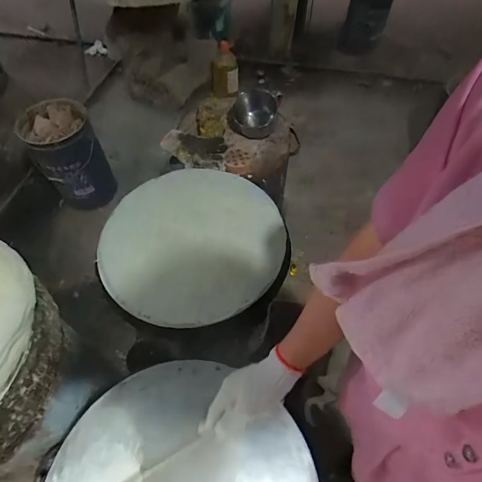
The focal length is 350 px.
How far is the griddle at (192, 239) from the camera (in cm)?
73.1
